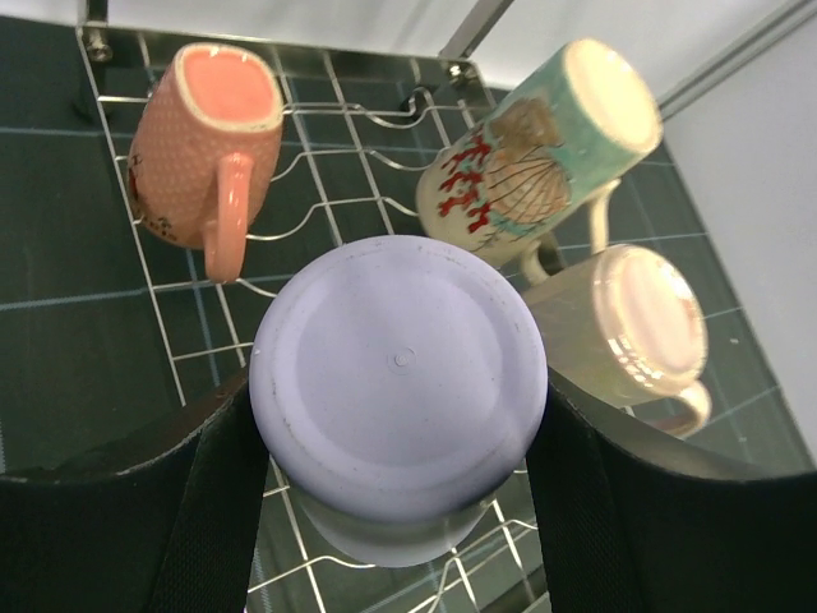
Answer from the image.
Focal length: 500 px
Let me know the length of the pinkish-beige mug at (202, 158).
About 0.100 meters.

So which is further, the shell-print mug at (552, 152) or the rack?
The rack.

the depth at the pinkish-beige mug at (202, 158)?
About 0.209 meters.

